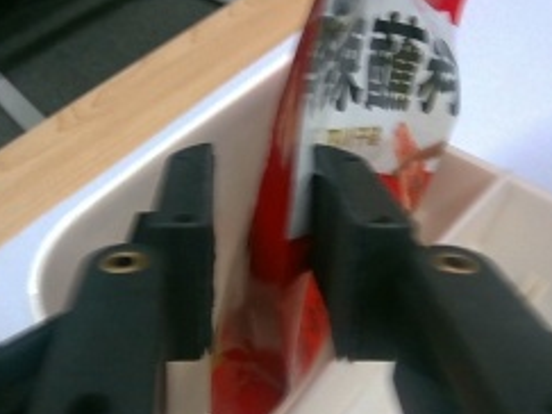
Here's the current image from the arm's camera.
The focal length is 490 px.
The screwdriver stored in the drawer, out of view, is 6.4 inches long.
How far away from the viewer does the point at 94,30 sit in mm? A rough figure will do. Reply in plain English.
Roughly 1562 mm.

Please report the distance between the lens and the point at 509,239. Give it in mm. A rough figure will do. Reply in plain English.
The camera is 217 mm from the point at 509,239.

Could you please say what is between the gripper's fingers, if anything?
A red and white printed packet

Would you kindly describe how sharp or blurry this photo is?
The photo is quite blurry and low in resolution, with soft edges throughout.

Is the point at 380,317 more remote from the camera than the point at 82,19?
No

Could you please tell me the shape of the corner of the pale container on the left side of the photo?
Rounded

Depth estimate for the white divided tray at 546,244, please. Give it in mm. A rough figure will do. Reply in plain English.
The camera is 215 mm from the white divided tray at 546,244.

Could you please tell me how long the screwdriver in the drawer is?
The screwdriver in the drawer is 6.4 inches long.

